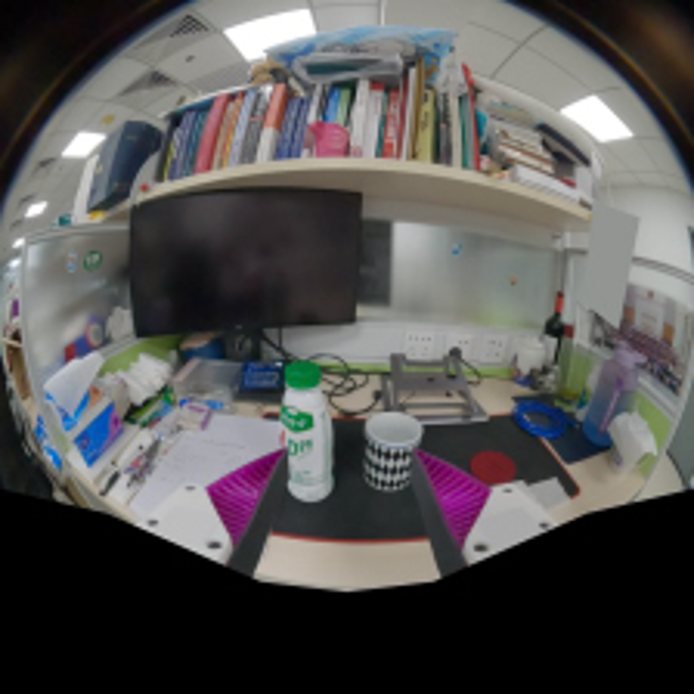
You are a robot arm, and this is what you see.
The white bottle is roughly 4.9 cm across.
Depth-wise, of the short cup and the shelf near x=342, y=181, the nearer is the short cup.
Between the white bottle and the large dark monitor, the nearer to the camera turns out to be the white bottle.
